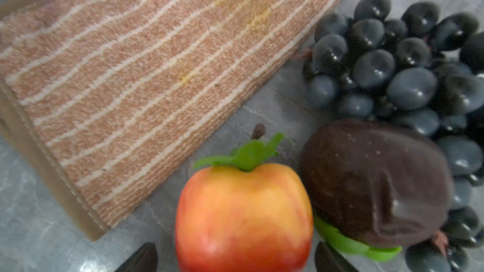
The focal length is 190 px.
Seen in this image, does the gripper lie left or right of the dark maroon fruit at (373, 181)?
Left.

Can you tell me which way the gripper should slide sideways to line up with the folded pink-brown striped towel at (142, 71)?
Left.

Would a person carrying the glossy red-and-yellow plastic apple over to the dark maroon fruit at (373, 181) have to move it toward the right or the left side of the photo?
Right.

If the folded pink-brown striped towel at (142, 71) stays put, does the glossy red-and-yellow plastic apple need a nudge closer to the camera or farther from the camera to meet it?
Farther.

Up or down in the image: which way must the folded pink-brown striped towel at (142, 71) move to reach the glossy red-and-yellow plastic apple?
Down.

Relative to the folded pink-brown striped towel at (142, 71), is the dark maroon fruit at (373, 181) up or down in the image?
Down.

